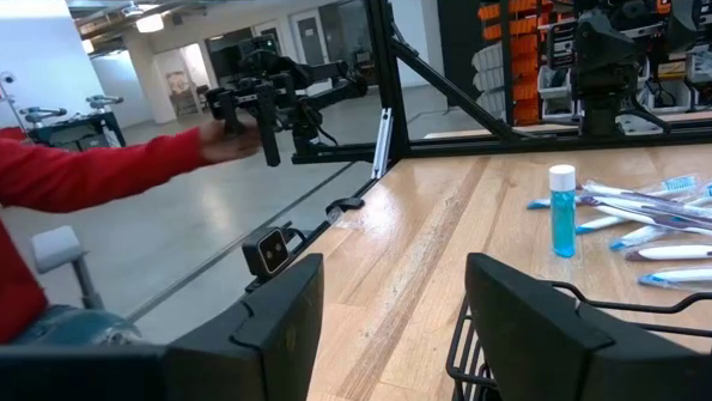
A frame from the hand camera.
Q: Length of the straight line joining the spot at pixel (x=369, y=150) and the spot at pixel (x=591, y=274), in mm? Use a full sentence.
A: Measured point to point, the spot at pixel (x=369, y=150) and the spot at pixel (x=591, y=274) are 565mm apart.
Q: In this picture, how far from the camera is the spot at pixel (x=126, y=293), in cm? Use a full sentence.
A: The range from the camera to the spot at pixel (x=126, y=293) is 226.4cm.
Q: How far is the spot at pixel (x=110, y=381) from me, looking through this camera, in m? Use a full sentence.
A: The range from the camera to the spot at pixel (x=110, y=381) is 0.035m.
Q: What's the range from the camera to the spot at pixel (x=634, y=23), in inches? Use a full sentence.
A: From the viewpoint of this photo, the spot at pixel (x=634, y=23) is 18.2in away.
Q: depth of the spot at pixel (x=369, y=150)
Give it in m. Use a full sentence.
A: Measured from the camera, the spot at pixel (x=369, y=150) is 0.856m away.
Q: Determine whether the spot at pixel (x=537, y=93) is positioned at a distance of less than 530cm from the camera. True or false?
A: True
